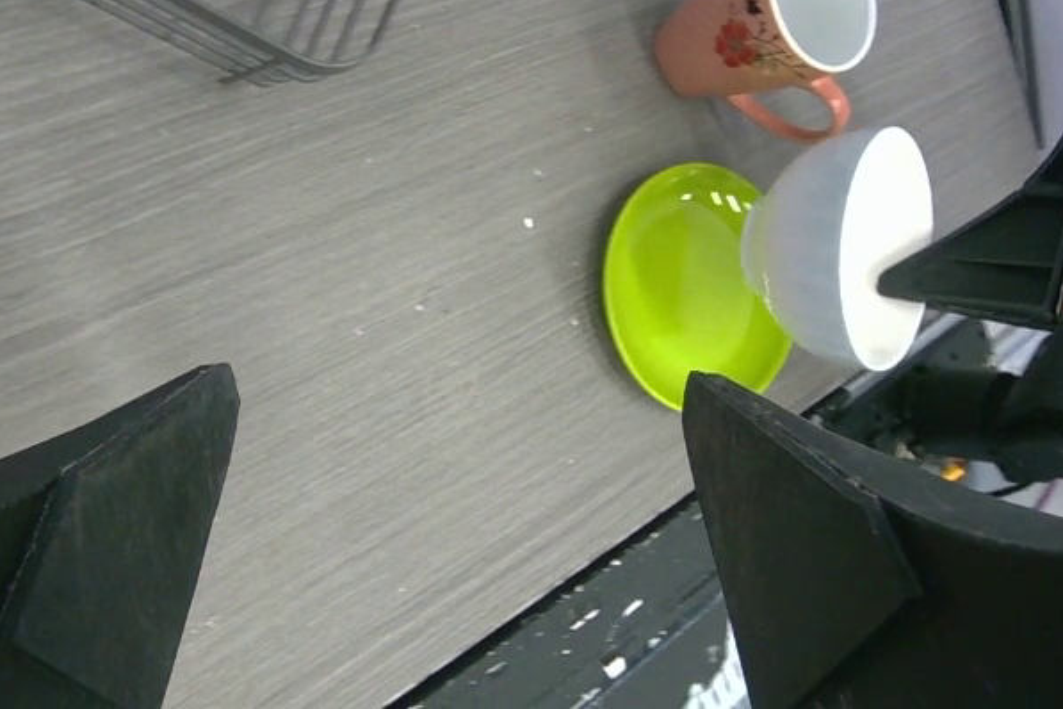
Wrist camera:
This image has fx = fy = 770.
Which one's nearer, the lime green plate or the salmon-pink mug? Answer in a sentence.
Of the lime green plate and the salmon-pink mug, the shallower in depth is the salmon-pink mug.
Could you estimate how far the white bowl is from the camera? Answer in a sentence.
The white bowl lies at roughly 33.9 cm from the camera.
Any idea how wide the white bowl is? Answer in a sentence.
The span of the white bowl from edge to edge is 8.6 cm.
